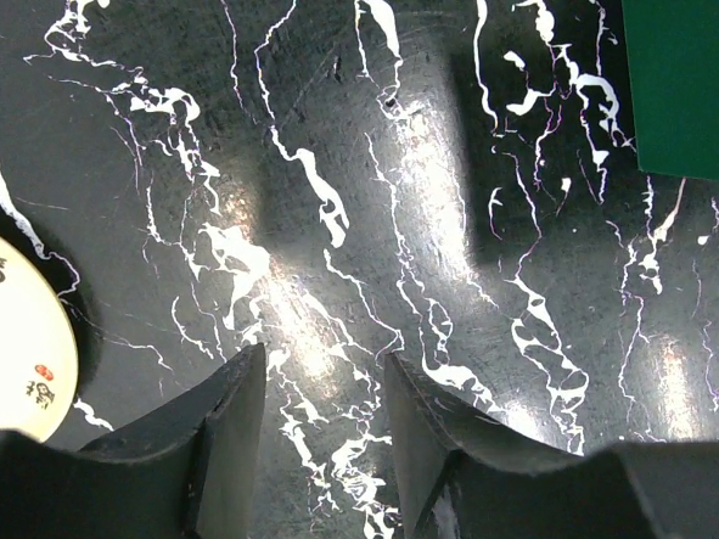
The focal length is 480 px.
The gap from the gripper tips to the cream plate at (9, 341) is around 0.20 m.
